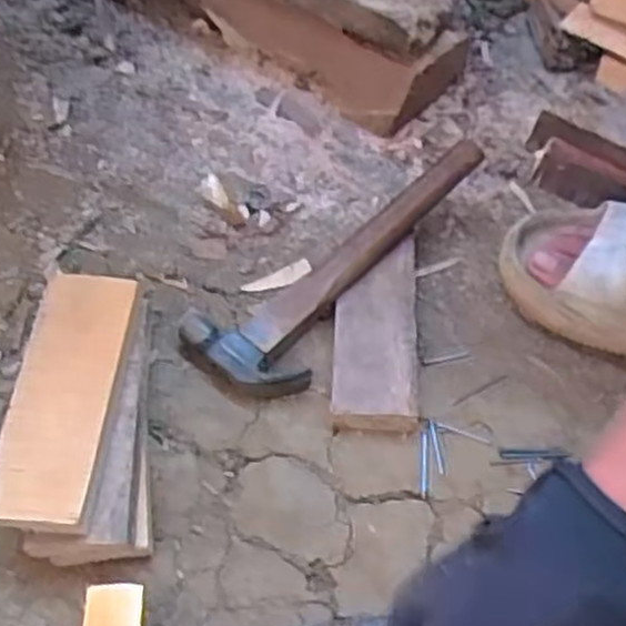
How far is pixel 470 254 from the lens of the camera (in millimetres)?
686

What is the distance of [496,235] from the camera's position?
701 mm

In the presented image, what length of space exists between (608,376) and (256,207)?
1.000ft

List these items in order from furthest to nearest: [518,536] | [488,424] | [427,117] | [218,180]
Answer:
1. [427,117]
2. [218,180]
3. [488,424]
4. [518,536]

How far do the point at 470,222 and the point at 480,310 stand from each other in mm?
92

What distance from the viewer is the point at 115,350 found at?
54.9 cm

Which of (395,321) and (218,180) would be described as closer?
(395,321)

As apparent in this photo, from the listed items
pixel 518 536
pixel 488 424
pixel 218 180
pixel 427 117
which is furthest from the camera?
pixel 427 117

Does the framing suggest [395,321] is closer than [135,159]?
Yes

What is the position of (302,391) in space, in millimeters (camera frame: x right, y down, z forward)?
(-8, 56, 606)

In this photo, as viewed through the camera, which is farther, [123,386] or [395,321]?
[395,321]

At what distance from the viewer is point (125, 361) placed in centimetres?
55.5

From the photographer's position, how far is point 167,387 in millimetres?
598

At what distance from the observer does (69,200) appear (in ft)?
2.279

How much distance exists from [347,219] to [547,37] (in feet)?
0.972

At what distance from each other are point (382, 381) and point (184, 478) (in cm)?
15.0

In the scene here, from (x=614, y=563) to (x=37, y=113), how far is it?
2.031 ft

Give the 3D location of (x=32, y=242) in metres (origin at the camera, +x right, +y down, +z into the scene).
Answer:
(-0.221, -0.055, 0.668)

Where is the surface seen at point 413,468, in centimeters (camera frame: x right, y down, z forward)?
(6.9, 10.7, 57.7)

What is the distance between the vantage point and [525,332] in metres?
0.645

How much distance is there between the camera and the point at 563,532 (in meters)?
0.315

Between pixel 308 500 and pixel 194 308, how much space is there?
6.88 inches

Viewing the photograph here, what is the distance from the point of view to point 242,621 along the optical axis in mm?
512
